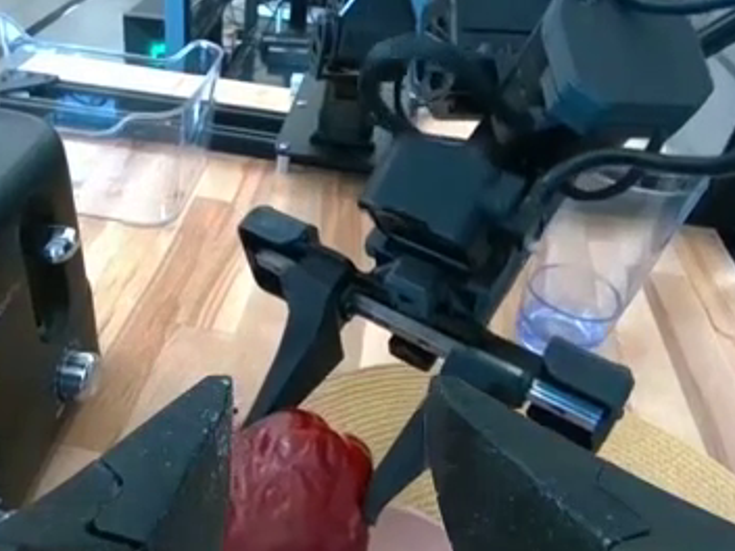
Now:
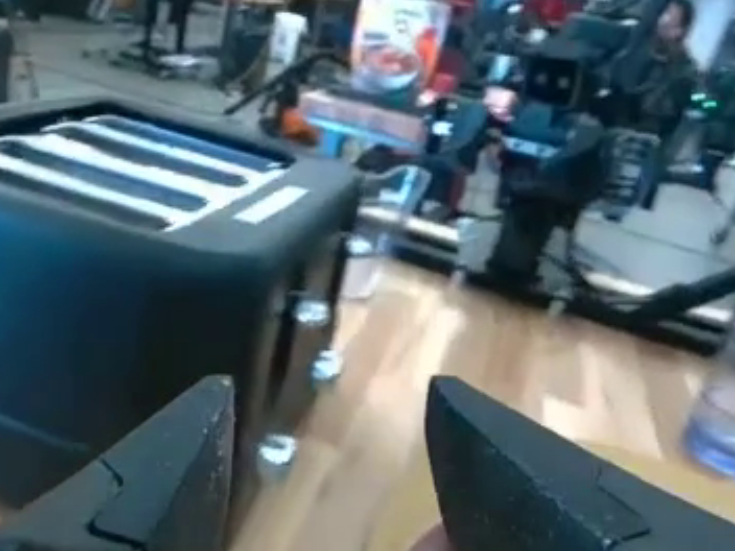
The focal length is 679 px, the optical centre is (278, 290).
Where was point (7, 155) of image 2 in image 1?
out of view
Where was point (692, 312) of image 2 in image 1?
hidden
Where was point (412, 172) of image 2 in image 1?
[205, 49]
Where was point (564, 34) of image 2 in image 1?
out of view
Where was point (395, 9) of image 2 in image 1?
out of view
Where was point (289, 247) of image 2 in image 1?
out of view
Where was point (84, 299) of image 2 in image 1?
out of view
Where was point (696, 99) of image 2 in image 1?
out of view
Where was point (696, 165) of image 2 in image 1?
out of view
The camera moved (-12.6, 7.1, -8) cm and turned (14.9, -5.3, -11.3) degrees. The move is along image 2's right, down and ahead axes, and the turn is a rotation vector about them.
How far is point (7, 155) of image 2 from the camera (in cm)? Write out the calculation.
Match in image 1: out of view, so can't triangulate
Depth by eye ≈ 36.9 cm
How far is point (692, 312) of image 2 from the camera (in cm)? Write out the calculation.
Match in image 1: hidden, so can't triangulate
Depth by eye ≈ 73.0 cm
